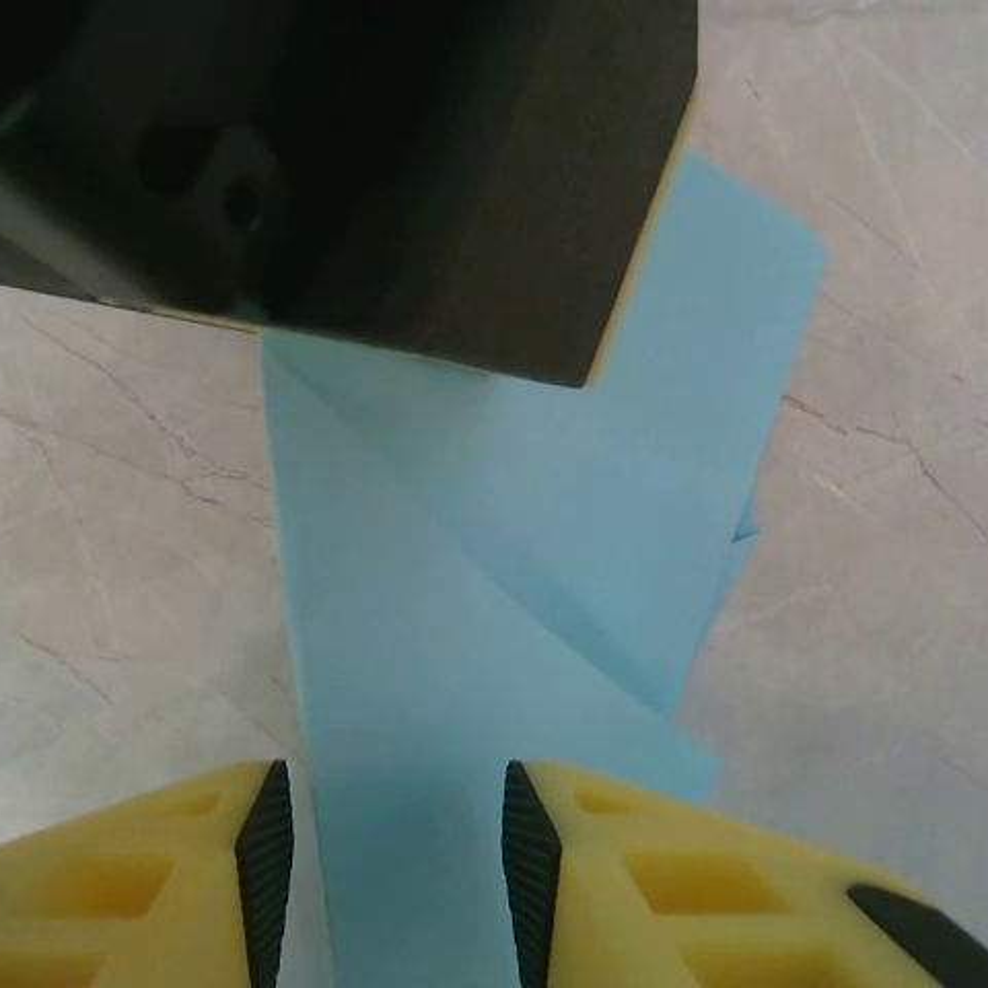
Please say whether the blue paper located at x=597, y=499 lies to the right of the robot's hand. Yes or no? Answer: Yes.
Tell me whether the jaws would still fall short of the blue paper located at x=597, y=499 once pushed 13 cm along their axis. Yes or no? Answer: No.
